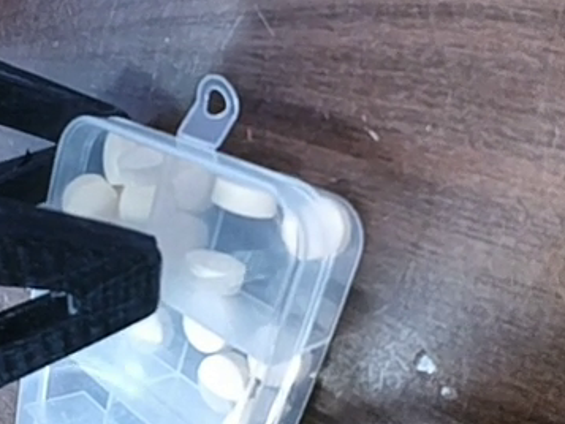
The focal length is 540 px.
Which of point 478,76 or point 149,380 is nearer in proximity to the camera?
point 478,76

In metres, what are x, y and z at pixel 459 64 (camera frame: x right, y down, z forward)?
(0.029, -0.024, 0.082)

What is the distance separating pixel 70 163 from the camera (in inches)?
4.22

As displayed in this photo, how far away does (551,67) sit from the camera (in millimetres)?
74

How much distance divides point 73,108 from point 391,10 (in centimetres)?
7.1

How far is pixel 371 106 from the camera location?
0.09 m

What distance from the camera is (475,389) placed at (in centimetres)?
8.0

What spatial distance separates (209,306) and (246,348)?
0.035 ft

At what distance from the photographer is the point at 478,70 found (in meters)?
0.08

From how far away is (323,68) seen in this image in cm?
9.6

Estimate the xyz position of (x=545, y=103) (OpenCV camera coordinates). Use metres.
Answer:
(0.040, -0.016, 0.075)

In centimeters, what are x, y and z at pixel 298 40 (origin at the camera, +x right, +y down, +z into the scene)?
(0.3, -3.3, 9.9)

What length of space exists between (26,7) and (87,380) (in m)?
0.12

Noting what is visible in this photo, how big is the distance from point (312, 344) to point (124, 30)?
0.295 ft

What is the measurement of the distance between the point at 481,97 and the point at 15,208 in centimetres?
7.3

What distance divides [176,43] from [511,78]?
74 mm

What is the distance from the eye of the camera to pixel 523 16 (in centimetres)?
7.6

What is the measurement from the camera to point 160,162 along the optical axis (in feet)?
0.32

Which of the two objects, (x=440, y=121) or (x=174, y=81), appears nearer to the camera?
(x=440, y=121)

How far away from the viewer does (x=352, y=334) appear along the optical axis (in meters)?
0.09
